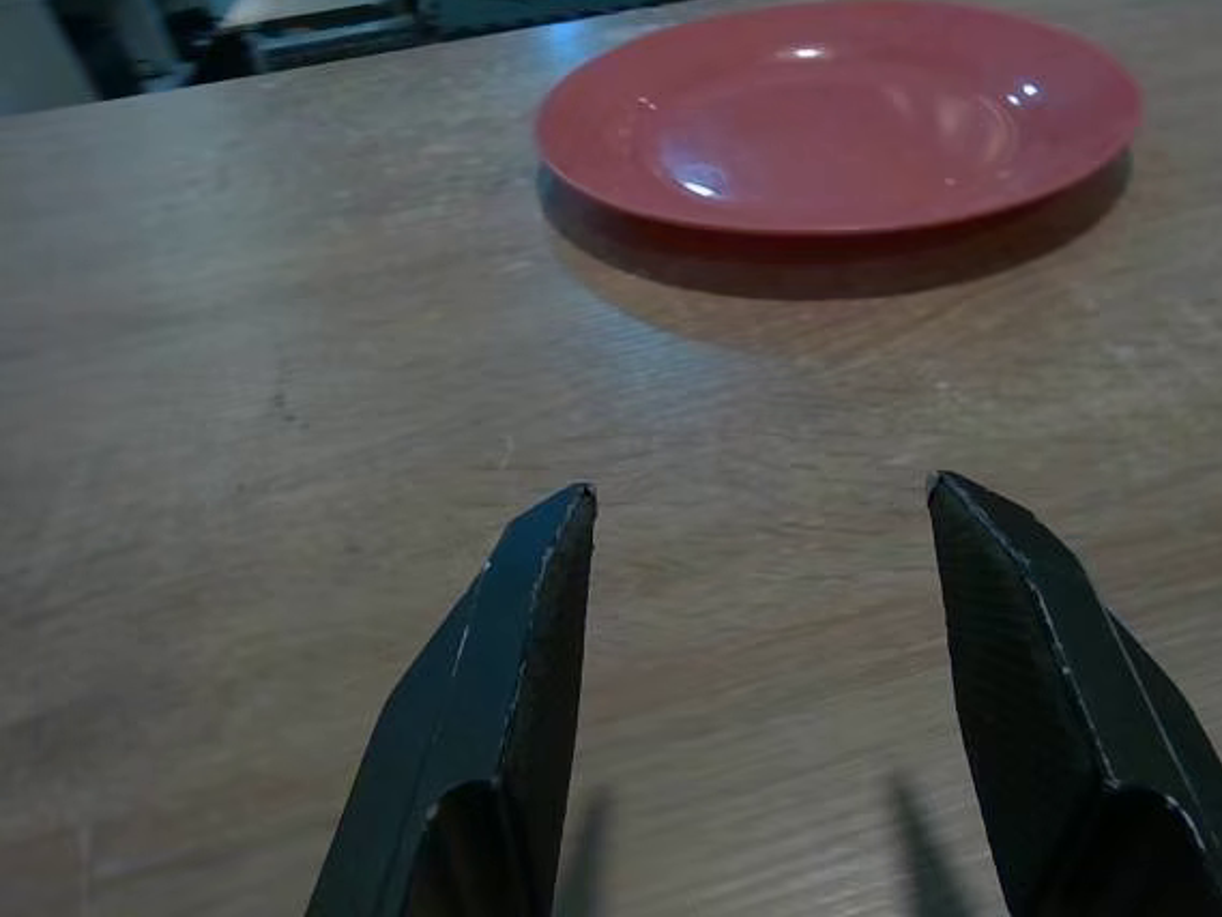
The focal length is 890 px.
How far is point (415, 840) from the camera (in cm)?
6.3
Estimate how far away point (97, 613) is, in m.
0.18
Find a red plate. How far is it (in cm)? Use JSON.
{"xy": [870, 117], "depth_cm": 34.5}
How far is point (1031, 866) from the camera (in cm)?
7.5
